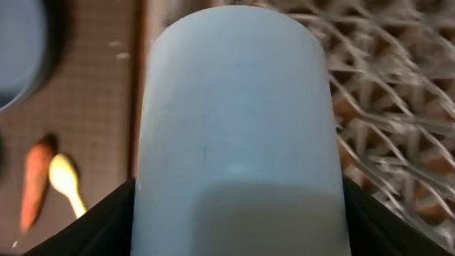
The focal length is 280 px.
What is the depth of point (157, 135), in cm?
7.7
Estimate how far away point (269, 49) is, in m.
0.08
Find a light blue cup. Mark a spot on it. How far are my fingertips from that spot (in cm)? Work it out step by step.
Where the fingertips would meet: pixel (232, 201), depth: about 9.5 cm
Light blue cup: pixel (236, 117), depth: about 7.1 cm
Forward = object depth - fingertip depth = 7.1 - 9.5 = -2.4 cm
Right of the fingertips: about 0.1 cm
Down from the fingertips: about -3.0 cm
Straight-line distance = sqrt(forward^2 + right^2 + down^2) = sqrt((-2.4)^2 + 0.1^2 + (-3.0)^2) = 3.8 cm
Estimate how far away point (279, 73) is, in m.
0.08
